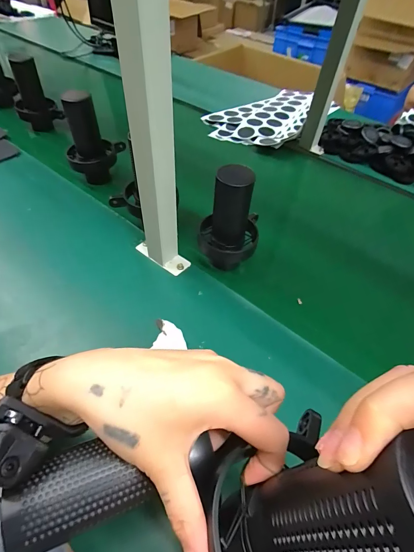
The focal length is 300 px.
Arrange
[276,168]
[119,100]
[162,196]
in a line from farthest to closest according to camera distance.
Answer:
[119,100]
[276,168]
[162,196]

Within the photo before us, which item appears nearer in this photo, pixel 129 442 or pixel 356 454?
pixel 356 454

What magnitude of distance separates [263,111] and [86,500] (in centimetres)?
97.6

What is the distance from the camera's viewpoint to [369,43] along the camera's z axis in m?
1.454

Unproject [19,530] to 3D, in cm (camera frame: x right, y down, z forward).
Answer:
(-11.2, 15.2, 17.8)

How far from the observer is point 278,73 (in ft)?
4.647

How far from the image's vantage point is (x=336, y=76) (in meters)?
0.642

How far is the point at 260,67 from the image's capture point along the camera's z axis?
1388mm

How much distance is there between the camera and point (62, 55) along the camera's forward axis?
1152 millimetres

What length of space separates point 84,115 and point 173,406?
2.666 ft

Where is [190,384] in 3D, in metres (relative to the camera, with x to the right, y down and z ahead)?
(-0.009, 0.062, 0.171)

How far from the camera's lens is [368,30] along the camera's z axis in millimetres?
1420

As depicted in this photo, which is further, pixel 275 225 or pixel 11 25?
pixel 11 25

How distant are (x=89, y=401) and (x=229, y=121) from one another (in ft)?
2.848

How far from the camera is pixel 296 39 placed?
1.737 meters

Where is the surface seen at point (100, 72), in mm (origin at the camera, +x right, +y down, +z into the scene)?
(-408, -778, 1139)

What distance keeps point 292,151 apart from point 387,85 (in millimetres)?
1279

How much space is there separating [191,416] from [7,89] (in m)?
1.027

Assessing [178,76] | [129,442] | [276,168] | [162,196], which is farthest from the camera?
[178,76]

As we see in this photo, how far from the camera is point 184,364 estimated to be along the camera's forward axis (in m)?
0.184

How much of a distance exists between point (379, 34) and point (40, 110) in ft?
5.188

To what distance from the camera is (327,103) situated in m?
0.693
